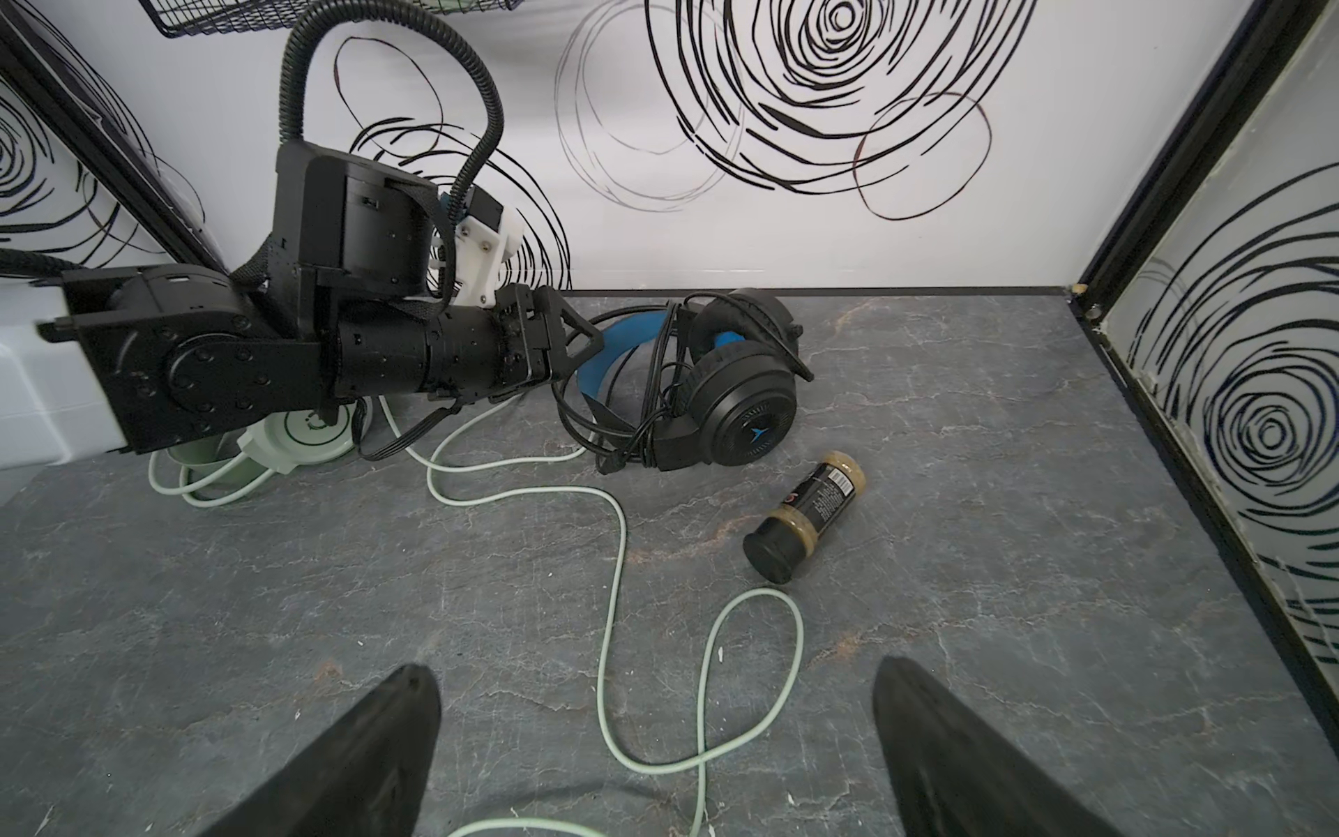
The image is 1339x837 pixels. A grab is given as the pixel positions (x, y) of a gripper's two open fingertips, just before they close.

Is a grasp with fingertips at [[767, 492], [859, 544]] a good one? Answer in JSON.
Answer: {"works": true}

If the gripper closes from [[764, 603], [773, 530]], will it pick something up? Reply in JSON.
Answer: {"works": false, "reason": "too_narrow"}

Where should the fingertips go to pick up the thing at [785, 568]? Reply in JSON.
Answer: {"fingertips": [[744, 512], [853, 558]]}

